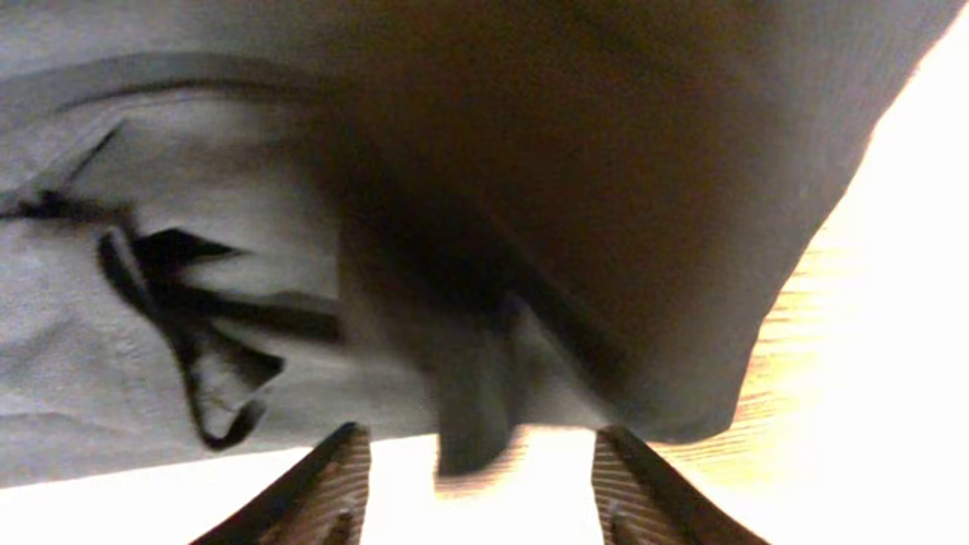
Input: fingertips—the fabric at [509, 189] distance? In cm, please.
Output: 8.5
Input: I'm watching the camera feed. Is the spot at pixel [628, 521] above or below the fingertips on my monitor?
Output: below
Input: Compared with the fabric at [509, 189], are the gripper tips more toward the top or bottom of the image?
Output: bottom
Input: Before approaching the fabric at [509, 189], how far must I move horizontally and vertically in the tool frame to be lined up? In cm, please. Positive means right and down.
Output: (0.9, -3.0)
